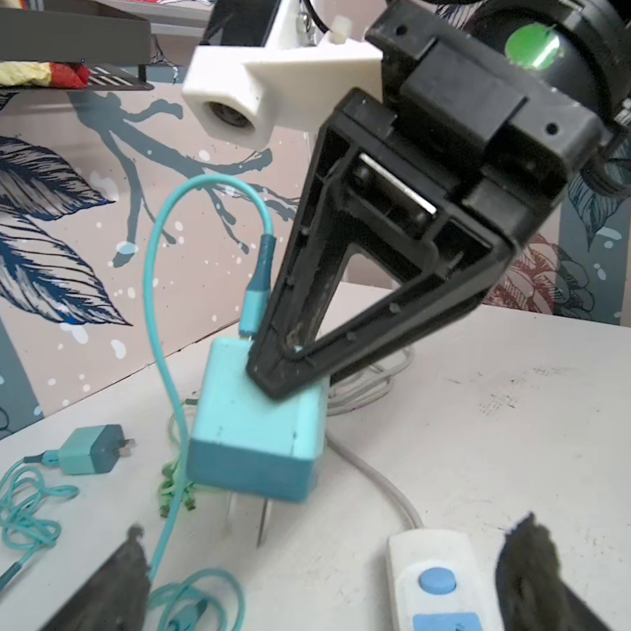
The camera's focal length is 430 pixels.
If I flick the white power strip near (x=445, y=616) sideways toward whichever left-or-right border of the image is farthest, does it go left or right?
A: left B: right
A

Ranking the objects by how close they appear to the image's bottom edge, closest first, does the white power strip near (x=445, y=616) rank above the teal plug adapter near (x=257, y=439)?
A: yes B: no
A

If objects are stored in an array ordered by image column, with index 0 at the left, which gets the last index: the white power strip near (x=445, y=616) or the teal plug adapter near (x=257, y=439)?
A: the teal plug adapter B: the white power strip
B

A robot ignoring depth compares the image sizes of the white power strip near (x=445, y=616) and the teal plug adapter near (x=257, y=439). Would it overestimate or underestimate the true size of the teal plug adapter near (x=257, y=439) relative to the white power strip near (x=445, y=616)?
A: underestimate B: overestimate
B

